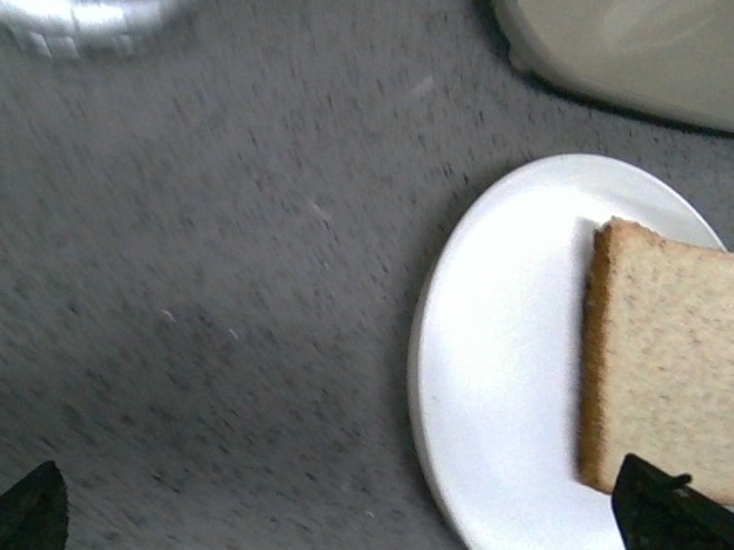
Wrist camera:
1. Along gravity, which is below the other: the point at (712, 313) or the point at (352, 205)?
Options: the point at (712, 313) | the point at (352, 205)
the point at (352, 205)
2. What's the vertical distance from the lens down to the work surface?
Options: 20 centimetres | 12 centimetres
20 centimetres
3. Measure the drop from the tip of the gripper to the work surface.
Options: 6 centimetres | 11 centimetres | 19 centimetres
11 centimetres
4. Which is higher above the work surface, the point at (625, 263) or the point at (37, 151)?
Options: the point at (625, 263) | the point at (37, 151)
the point at (625, 263)
